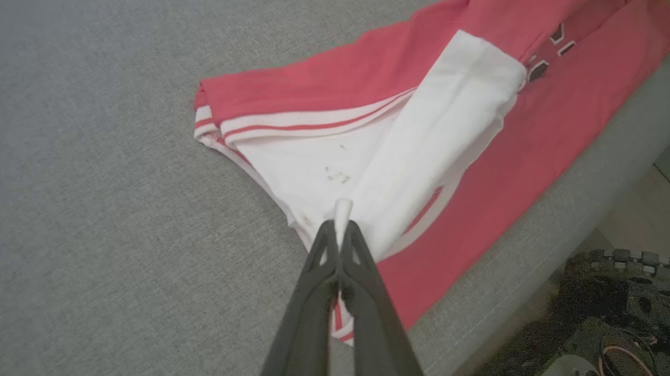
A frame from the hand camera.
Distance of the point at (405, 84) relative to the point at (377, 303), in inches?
Around 5.6 in, point to point.
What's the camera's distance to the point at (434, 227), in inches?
The camera is 6.8 in from the point at (434, 227).
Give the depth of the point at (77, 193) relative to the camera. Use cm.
It's roughly 15.4 cm from the lens.
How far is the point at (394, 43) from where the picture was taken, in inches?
Close to 7.2 in.
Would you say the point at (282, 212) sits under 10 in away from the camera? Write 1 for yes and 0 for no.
1
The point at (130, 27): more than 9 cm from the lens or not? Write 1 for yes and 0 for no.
1
